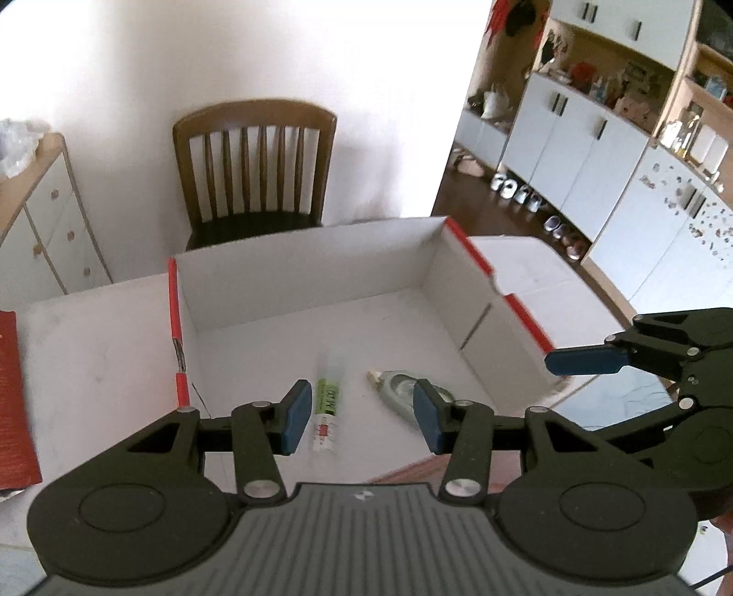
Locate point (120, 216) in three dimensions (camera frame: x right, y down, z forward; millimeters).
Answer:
(-748, -276, 848)

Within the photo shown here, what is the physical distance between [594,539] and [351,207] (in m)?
1.25

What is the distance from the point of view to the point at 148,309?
0.34 metres

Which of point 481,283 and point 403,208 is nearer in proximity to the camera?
point 481,283

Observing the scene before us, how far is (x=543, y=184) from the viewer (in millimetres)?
2025

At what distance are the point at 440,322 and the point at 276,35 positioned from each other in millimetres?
824

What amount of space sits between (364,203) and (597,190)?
1.51m

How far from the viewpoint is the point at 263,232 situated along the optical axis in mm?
962

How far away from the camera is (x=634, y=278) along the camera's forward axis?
60.48 inches

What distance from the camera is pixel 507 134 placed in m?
2.17

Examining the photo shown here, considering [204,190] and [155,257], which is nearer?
[204,190]

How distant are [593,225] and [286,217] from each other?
1833 mm

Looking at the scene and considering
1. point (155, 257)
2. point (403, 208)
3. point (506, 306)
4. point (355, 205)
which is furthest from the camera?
point (403, 208)

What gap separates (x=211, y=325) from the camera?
326 millimetres

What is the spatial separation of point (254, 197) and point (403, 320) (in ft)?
2.61

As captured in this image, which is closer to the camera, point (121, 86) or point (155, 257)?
point (121, 86)

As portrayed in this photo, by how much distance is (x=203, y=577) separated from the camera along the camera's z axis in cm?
3.4

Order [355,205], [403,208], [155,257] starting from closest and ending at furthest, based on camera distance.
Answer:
[155,257] < [355,205] < [403,208]

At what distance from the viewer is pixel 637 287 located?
1532 millimetres

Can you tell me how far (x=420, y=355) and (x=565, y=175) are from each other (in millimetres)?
2133

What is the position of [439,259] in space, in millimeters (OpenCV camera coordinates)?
(88, -51, 377)

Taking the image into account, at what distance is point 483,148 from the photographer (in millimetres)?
2446

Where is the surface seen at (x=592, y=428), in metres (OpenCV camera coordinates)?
(0.273, 0.145, 0.318)
